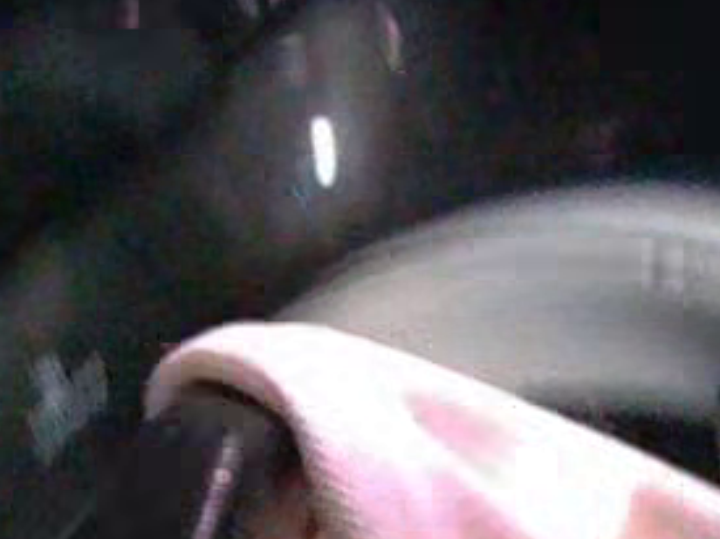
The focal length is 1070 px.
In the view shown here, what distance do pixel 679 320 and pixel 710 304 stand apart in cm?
1.3

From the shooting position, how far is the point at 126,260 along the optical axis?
1.180 feet

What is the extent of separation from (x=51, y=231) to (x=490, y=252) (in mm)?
158

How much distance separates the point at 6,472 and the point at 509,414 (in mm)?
288

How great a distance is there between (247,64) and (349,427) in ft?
0.912

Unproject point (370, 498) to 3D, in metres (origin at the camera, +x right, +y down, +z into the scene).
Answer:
(0.001, 0.019, 0.088)

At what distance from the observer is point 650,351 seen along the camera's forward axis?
38.3 centimetres

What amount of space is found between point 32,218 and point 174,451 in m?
0.276

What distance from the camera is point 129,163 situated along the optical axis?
348 mm

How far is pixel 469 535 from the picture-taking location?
0.091 metres

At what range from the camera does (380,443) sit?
9.1 cm

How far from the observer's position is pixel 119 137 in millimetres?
344

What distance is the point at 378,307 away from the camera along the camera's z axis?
0.420 m

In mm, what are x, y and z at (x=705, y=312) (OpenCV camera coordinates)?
(123, 16, 369)

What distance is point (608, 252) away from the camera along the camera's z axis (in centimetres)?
38.0

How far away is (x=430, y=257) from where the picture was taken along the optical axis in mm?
410

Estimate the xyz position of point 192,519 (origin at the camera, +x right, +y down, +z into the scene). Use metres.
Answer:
(-0.011, 0.017, 0.073)
